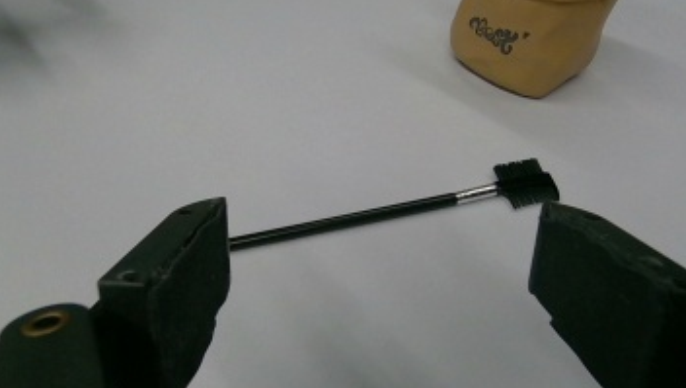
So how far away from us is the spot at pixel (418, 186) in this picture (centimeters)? 21
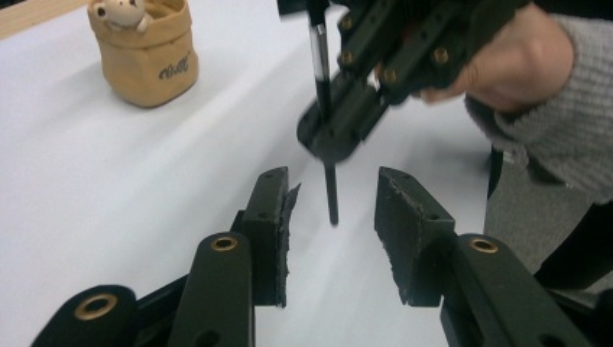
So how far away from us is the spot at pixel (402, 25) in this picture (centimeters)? 17
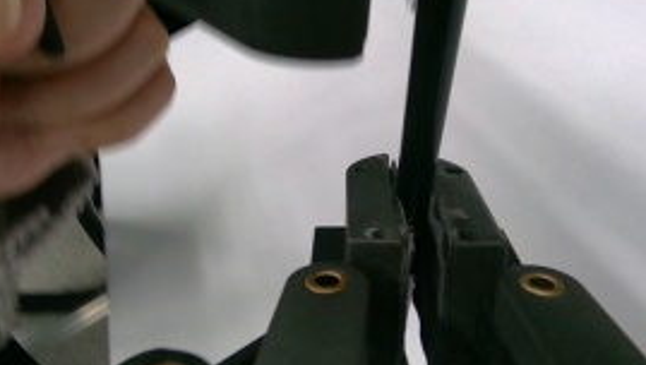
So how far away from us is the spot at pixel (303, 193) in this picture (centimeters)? 27
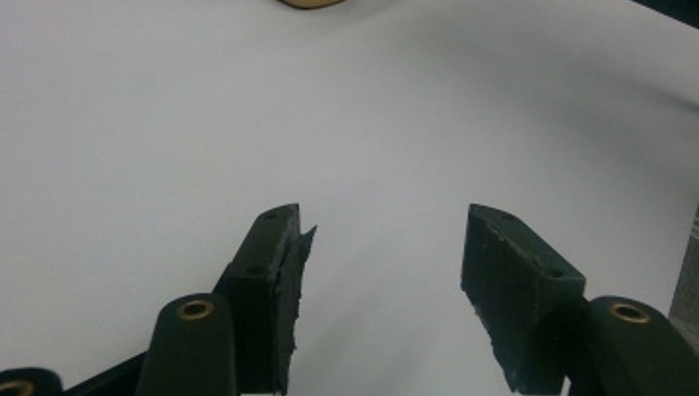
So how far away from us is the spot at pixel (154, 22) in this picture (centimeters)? 30
